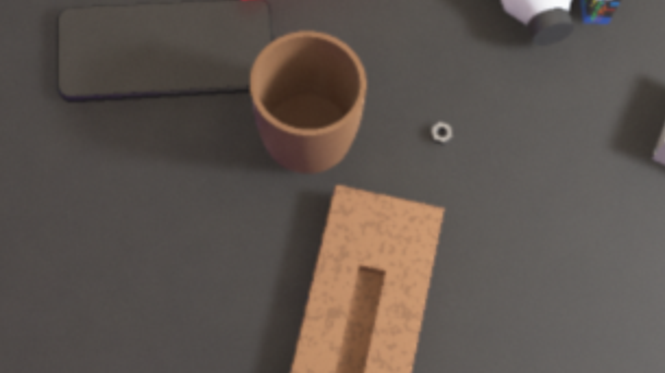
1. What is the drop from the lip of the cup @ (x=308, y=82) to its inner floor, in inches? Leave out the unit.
2.8
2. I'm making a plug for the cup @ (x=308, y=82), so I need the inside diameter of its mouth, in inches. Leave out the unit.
2.6
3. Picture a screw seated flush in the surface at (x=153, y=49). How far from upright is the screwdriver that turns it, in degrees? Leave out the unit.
0
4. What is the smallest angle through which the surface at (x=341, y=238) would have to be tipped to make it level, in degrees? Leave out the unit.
0
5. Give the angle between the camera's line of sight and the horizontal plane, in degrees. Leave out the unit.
68
